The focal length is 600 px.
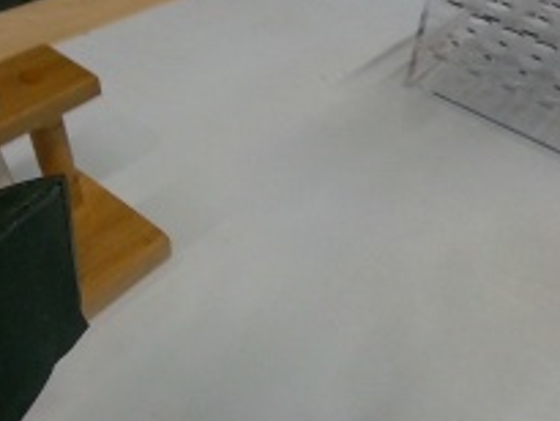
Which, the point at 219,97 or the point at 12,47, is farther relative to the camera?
the point at 12,47

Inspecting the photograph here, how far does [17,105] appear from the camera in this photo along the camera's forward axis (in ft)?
0.71

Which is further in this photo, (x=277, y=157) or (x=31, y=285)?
(x=277, y=157)

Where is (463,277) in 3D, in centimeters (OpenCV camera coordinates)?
(8.8, 3.2, 28.4)

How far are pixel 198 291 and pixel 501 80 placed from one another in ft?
0.73

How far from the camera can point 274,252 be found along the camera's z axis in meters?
0.29

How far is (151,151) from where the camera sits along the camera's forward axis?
0.33 m

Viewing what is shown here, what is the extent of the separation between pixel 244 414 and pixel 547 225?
0.619ft

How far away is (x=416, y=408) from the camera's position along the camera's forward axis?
0.24 m

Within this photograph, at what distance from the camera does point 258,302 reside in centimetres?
26.7

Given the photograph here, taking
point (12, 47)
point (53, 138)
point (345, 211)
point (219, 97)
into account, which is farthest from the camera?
point (12, 47)

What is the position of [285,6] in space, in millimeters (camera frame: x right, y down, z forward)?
(4, -159, 457)

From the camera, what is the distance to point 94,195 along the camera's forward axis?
285mm

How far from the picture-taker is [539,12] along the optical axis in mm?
335

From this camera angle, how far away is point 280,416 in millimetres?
232

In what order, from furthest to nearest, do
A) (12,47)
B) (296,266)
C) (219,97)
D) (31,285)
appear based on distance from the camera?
1. (12,47)
2. (219,97)
3. (296,266)
4. (31,285)

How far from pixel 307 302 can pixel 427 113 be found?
0.552 ft

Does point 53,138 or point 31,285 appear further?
point 53,138

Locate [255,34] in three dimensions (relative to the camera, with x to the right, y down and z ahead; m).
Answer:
(-0.018, -0.128, 0.426)

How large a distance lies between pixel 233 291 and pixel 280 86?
164mm

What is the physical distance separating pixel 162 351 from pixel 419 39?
0.24m

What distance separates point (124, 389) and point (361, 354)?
0.10 m

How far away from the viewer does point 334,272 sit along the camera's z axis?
0.28 metres
